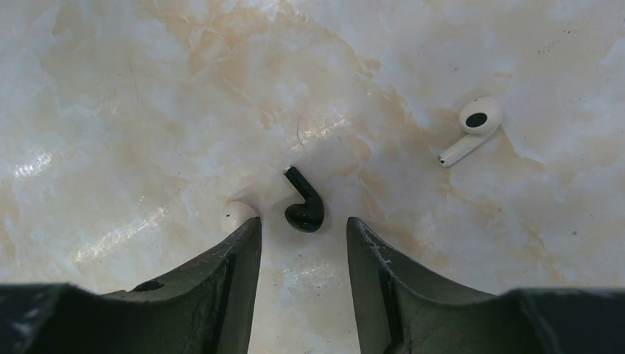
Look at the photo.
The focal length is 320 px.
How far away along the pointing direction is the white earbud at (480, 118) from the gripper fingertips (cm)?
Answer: 1.3
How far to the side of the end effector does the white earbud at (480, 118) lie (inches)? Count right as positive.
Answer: 2.6
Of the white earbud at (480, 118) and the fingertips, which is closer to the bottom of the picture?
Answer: the fingertips
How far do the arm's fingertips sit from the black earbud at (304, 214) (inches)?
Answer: 0.2
